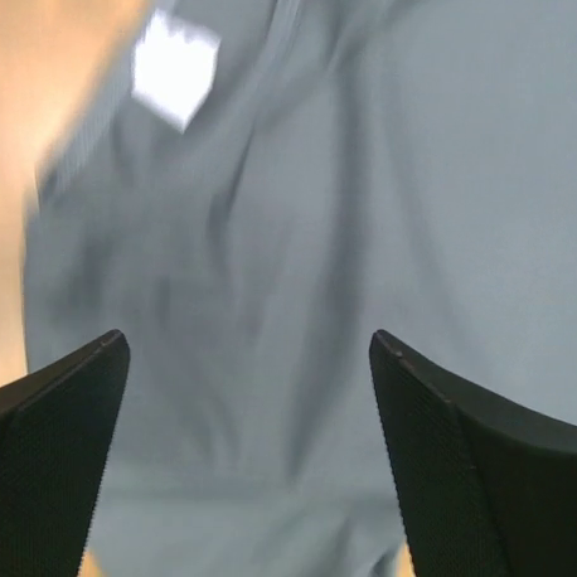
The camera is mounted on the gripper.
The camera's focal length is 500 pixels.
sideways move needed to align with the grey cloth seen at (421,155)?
Right: 8.0 cm.

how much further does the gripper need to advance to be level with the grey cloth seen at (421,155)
11.4 cm.

